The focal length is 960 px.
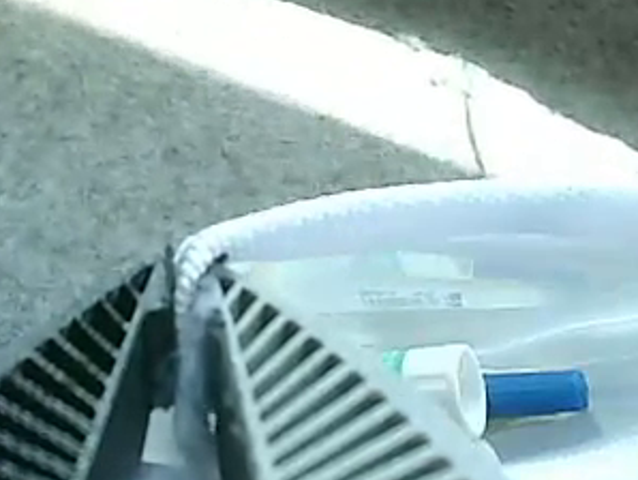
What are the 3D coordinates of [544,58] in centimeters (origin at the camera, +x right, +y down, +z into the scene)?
(10.4, -8.4, 45.6)

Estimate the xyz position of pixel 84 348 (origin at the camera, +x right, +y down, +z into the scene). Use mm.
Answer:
(-29, 13, 120)

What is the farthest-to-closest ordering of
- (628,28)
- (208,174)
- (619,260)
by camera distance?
(628,28), (208,174), (619,260)

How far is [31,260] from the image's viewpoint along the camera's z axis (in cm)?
32.4

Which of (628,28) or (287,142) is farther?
(628,28)

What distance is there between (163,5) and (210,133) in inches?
2.58

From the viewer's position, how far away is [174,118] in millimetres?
371

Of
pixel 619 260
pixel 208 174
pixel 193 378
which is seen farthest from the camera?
pixel 208 174

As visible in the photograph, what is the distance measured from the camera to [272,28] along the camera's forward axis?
40.9 centimetres

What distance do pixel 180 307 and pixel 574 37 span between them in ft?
1.260

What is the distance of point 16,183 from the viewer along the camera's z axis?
0.335 m

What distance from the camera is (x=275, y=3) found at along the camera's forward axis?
1.368 feet

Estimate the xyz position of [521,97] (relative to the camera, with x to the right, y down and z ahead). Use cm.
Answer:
(9.0, -6.4, 43.9)

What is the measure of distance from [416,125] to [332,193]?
0.051 m

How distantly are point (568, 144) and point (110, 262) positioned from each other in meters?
0.213

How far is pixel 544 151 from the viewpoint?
428 millimetres

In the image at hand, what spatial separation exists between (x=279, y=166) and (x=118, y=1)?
9.8 cm

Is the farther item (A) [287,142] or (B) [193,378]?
(A) [287,142]

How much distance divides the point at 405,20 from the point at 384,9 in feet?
0.036

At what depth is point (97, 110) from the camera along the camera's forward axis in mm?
360

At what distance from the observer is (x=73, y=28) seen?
37.4 centimetres

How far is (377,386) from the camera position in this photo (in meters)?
0.111

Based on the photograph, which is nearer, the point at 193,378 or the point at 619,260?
the point at 193,378
